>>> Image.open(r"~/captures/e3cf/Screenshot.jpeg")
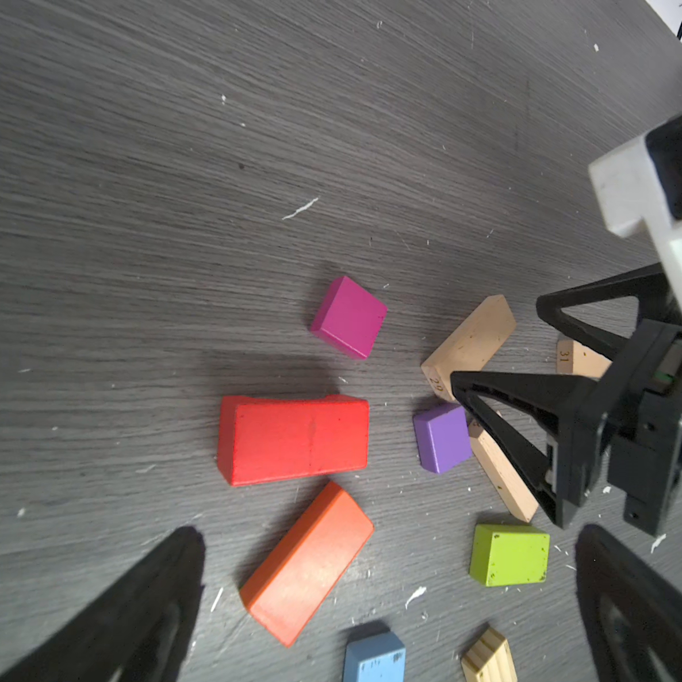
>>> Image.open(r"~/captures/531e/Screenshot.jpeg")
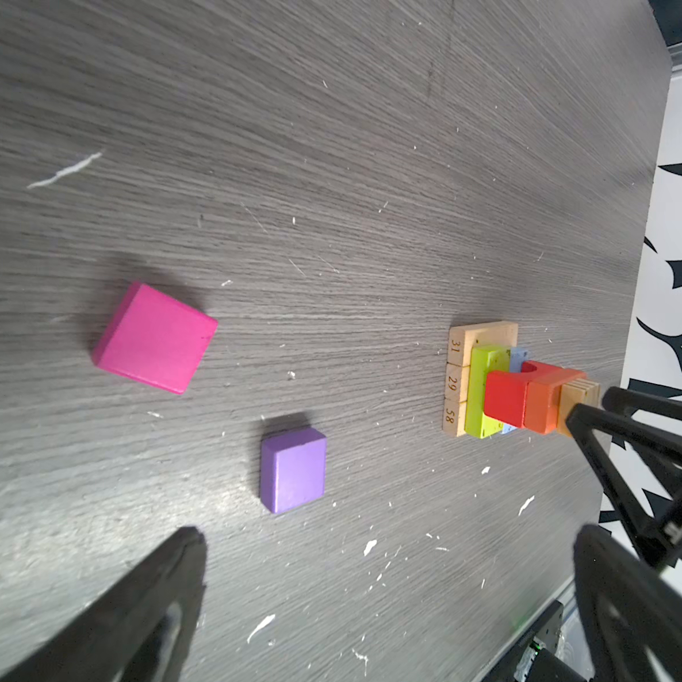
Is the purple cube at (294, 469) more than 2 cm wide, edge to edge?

Yes.

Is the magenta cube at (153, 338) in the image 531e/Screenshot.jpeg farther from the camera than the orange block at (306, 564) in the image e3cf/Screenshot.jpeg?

No.

